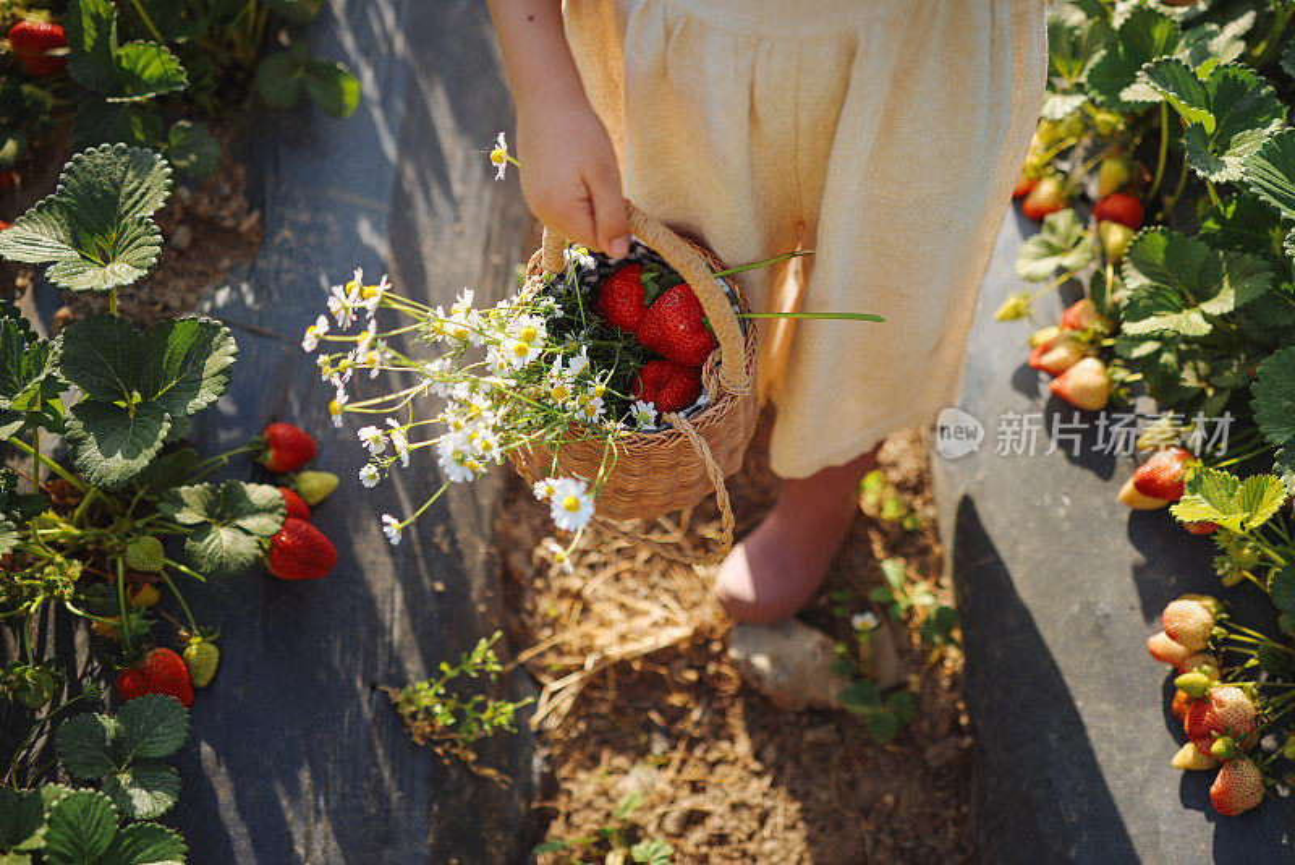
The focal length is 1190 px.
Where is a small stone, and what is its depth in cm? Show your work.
Pixel: (787, 664)
Edge pixels: (730, 634), (839, 692)
Apparent size = √((839 - 730)² + (692 - 634)²) = 123 px
Physical size ≈ 10.0 cm
Depth = focal length · physical size / apparent size = 1190 · 10.0 / 123 = 96.7 cm
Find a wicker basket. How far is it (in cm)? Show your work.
Pixel: (685, 441)
Edge pixels: (659, 551), (685, 240)
Apparent size = √((685 - 659)² + (551 - 240)²) = 312 px
Physical size ≈ 17.1 cm
Depth = focal length · physical size / apparent size = 1190 · 17.1 / 312 = 65.2 cm
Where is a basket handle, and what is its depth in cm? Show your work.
Pixel: (692, 277)
Edge pixels: (546, 227), (750, 373)
Apparent size = √((750 - 546)² + (373 - 227)²) = 251 px
Physical size ≈ 12.8 cm
Depth = focal length · physical size / apparent size = 1190 · 12.8 / 251 = 60.7 cm
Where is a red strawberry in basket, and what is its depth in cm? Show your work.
Pixel: (677, 328)
Edge pixels: (658, 298), (701, 363)
Apparent size = √((701 - 658)² + (363 - 298)²) = 78 px
Physical size ≈ 4.4 cm
Depth = focal length · physical size / apparent size = 1190 · 4.4 / 78 = 67.1 cm
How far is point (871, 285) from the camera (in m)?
0.71
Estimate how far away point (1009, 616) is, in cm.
91.3
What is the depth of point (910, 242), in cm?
68.1
